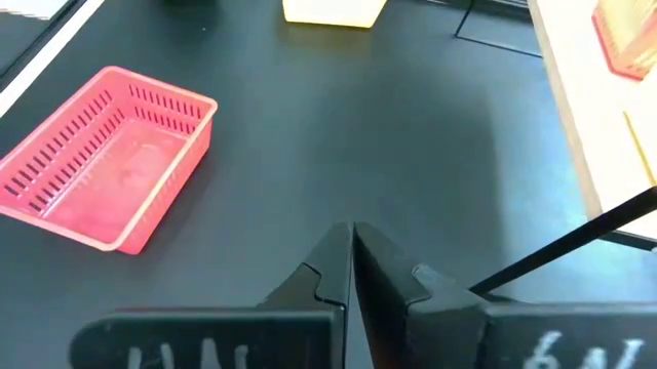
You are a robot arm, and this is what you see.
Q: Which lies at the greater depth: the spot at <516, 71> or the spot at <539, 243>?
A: My answer is the spot at <516, 71>.
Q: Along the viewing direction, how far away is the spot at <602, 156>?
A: The camera is 20.7 centimeters from the spot at <602, 156>.
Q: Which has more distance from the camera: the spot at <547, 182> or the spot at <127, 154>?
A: The spot at <547, 182> lies farther out.
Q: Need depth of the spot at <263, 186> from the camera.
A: Close to 32.8 centimeters.
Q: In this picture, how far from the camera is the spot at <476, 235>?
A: 33.1 centimeters from the camera.
